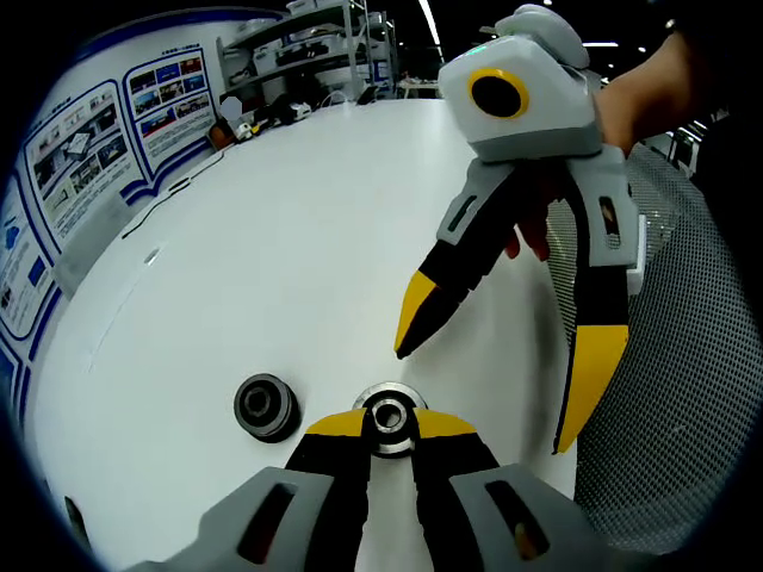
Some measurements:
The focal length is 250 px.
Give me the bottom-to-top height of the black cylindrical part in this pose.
Its top is 0.9 in up.

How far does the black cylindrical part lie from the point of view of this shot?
Approximately 5.1 in.

